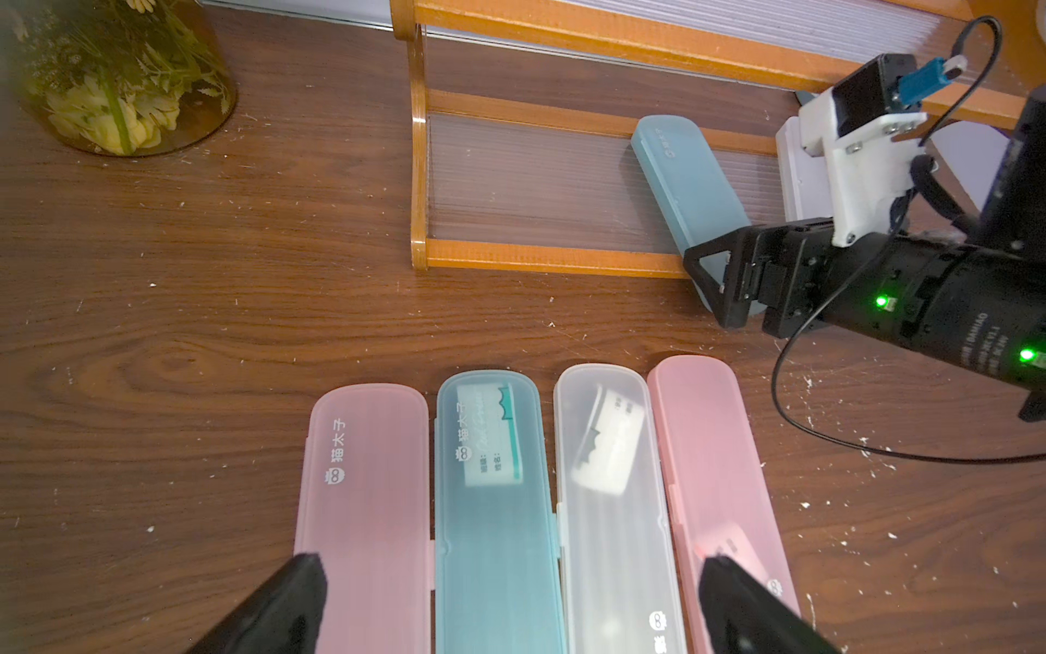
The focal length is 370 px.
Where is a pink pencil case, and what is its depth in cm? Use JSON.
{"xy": [721, 509], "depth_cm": 26.1}
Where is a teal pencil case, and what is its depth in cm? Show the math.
Pixel: (499, 603)
Edge pixels: (435, 513), (552, 511)
Size in the image = √((552 − 435)² + (513 − 511)²) = 117 px
Real size ≈ 7.5 cm
Depth = focal length × real size / size in the image = 370 × 7.5 / 117 = 23.7 cm
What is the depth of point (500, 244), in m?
0.308
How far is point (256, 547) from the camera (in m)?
0.220
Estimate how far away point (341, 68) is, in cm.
38.5
